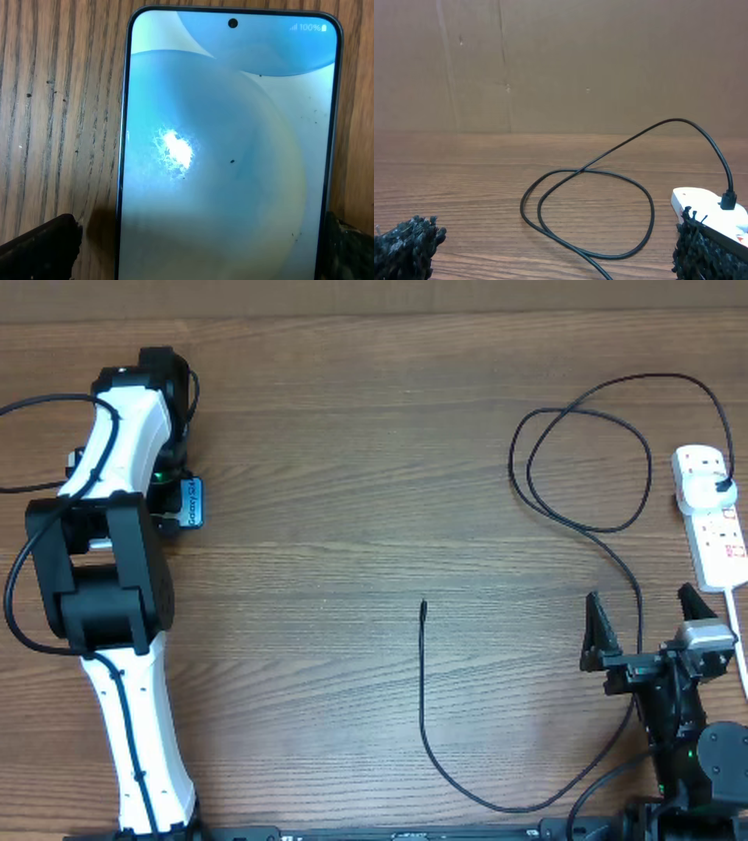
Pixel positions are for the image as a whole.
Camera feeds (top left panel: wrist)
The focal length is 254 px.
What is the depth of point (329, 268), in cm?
9.1
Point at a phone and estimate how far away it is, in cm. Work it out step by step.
Location: (229, 148)
Endpoints: (121, 141), (333, 152)
Span in pixels = √((333 - 121)² + (152 - 141)²) = 212 px
Real span ≈ 7.8 cm
Distance from the camera = focal length · real span / span in pixels = 254 · 7.8 / 212 = 9.3 cm
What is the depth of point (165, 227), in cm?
9.4
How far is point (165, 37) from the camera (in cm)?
8.9
